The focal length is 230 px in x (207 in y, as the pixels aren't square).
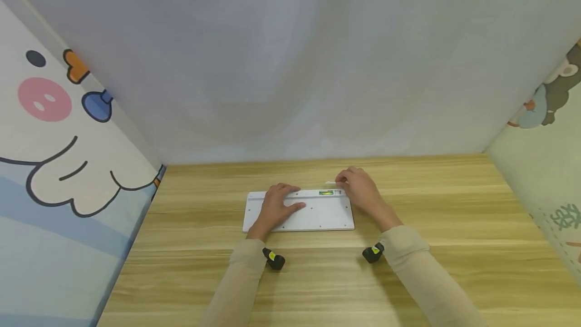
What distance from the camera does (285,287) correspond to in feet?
1.65

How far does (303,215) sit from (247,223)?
0.14m

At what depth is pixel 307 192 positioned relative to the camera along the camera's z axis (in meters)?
0.63

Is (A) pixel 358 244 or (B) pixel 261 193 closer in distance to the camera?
(A) pixel 358 244

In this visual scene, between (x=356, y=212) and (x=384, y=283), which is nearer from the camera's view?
(x=384, y=283)

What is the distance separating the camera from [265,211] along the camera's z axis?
0.56m

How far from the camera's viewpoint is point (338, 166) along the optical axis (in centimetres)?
69.0

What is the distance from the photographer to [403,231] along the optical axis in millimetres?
440

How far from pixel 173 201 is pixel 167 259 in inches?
6.70

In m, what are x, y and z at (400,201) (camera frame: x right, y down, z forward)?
(0.285, 0.110, 0.619)

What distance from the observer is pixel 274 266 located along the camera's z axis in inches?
20.08

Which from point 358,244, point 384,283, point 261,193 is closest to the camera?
point 384,283

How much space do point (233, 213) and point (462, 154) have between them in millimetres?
683

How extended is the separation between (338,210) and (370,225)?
0.09 metres

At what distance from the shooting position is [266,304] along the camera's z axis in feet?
1.60

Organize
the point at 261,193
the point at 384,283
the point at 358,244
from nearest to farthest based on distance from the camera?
the point at 384,283 → the point at 358,244 → the point at 261,193

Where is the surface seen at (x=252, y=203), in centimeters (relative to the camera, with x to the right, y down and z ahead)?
(-11.5, 11.8, 62.7)

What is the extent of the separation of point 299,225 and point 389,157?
344mm

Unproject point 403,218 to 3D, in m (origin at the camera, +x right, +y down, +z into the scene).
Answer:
(0.278, 0.154, 0.592)

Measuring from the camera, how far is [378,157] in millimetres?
688

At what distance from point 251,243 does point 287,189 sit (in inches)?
7.06

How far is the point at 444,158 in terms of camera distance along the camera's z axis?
0.68 meters
